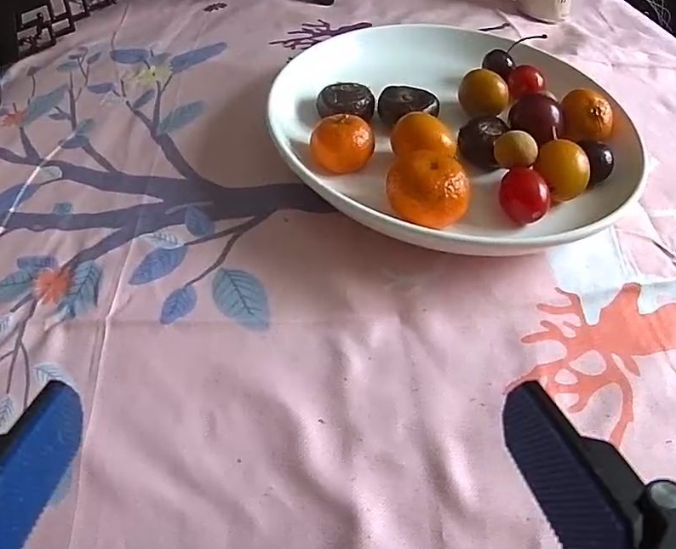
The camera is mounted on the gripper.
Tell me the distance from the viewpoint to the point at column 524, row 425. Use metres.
That's 0.108 m.

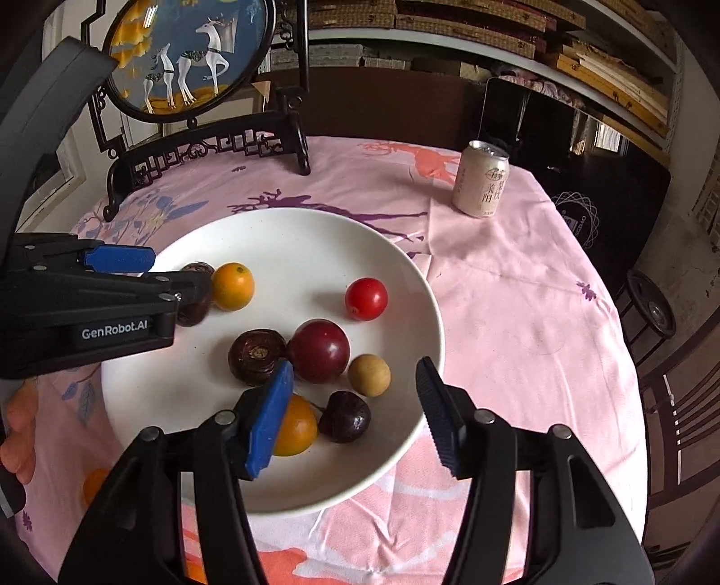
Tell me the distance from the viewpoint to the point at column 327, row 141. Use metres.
That's 0.495 m.

